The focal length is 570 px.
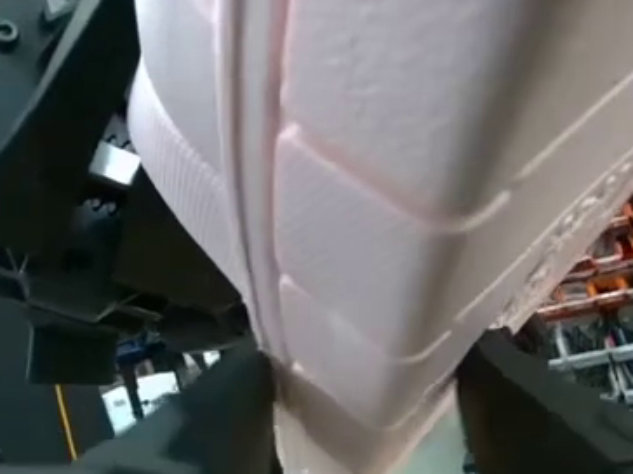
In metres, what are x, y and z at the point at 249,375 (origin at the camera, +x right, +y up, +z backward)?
(-0.010, -0.021, -0.083)

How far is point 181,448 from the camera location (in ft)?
0.20

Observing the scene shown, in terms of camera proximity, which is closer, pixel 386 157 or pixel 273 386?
pixel 386 157

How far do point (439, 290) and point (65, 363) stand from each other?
192mm

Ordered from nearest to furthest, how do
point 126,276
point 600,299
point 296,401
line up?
point 296,401, point 126,276, point 600,299

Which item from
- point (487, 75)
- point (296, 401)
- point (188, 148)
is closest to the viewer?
point (487, 75)

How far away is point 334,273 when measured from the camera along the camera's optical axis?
72 mm

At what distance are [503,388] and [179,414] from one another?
1.84 inches

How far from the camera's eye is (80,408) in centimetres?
233.4

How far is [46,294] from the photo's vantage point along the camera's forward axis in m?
0.14

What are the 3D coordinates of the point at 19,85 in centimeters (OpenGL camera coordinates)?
(-6.0, 3.1, -11.5)

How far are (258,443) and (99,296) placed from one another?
0.238 ft

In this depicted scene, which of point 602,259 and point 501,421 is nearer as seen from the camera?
point 501,421

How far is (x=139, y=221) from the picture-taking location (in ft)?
0.39

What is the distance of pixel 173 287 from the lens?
0.423 feet

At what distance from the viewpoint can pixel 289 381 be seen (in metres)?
0.10

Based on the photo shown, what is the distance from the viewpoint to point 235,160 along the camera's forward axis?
0.227 ft

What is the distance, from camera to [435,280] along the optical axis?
63mm

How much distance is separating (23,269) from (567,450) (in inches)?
4.76

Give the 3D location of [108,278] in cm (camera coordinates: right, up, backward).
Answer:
(-5.0, -1.0, -13.4)

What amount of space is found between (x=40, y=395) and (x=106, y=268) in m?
2.42

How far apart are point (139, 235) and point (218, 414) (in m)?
0.06

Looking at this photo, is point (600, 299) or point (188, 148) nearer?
point (188, 148)
